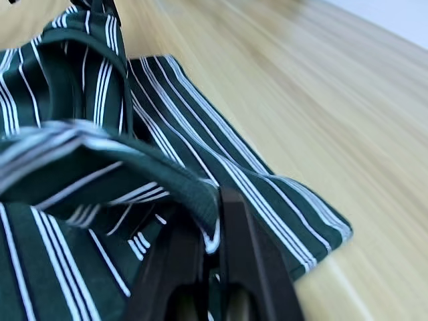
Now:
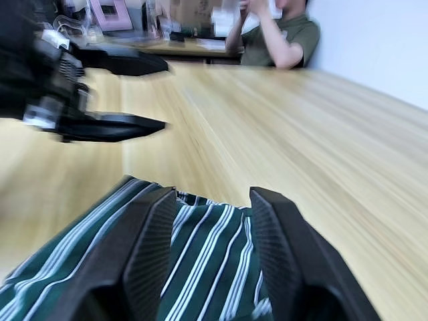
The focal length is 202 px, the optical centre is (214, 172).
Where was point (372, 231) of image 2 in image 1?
[322, 121]
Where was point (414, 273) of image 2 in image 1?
[353, 153]
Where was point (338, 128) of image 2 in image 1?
[316, 45]
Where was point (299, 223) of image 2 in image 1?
on the gripper
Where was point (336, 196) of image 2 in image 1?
[295, 95]
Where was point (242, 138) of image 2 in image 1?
[212, 43]
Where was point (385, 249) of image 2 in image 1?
[330, 135]
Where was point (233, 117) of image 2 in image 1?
[207, 26]
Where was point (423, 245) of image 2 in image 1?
[370, 135]
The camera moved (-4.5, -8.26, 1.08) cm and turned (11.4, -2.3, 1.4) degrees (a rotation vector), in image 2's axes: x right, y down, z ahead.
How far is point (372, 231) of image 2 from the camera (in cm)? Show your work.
Match in image 1: (322, 121)
Lens distortion: small
With the camera's turn undone = (322, 121) rotated by (-11.4, 2.3, -1.4) degrees = (328, 159)
Parallax in y = 159 - 231 = -72 px
Pixels from centre = 159 - 172 = -13 px
Depth = (focal length × move down - pixels from centre × move ahead) / parallax = (202 × (-8.26) - (-13) × 1.08) / (-72) = (-1668.52 - (-14.04)) / (-72) = -1654.48 / (-72) = 23.0 cm
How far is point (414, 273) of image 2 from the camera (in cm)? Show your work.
Match in image 1: (353, 153)
Lens distortion: too large to triangulate
Depth by eye ≈ 19.8 cm
